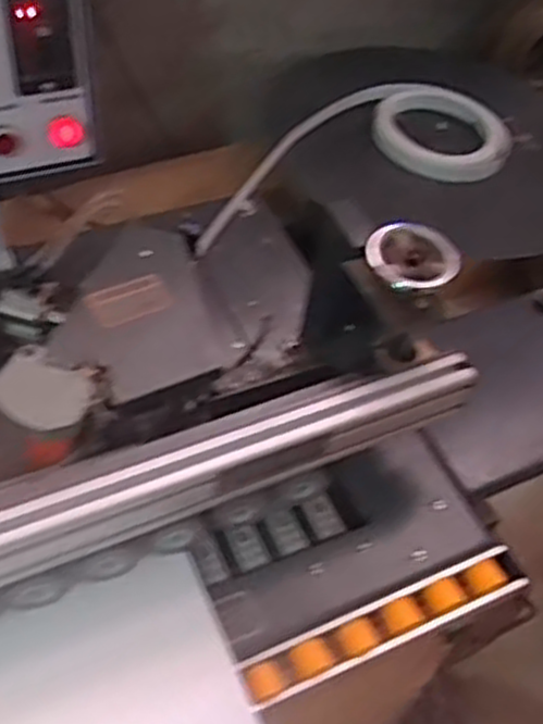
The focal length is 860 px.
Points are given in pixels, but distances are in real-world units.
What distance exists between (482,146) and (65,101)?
598mm

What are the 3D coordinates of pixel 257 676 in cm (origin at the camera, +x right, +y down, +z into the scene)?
(-1.2, 25.2, 72.5)

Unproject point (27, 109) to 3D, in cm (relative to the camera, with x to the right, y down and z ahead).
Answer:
(-22.7, -23.6, 78.1)

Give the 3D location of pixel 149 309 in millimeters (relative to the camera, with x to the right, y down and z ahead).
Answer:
(-116, -51, 814)

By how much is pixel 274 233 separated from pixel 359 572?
426mm

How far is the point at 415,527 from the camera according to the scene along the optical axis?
2.677ft

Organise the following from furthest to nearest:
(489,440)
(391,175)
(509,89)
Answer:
(509,89)
(391,175)
(489,440)

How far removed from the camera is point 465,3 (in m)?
1.268

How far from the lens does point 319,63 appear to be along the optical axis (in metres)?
1.275

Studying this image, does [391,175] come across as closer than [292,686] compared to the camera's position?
No

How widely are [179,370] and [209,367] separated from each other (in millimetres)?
30

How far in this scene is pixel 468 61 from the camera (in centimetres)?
125.9

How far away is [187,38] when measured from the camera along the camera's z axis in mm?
1177

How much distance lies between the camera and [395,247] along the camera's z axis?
730mm

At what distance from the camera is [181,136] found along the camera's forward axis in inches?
52.09

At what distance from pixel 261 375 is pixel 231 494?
0.194 m

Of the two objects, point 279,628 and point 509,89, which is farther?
point 509,89

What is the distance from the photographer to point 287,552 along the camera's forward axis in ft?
2.604

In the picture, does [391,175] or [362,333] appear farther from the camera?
[391,175]

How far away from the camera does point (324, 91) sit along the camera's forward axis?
130.8cm

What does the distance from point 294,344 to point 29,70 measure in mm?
380

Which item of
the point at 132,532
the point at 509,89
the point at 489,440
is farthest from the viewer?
the point at 509,89

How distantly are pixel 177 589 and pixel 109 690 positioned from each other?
0.091m
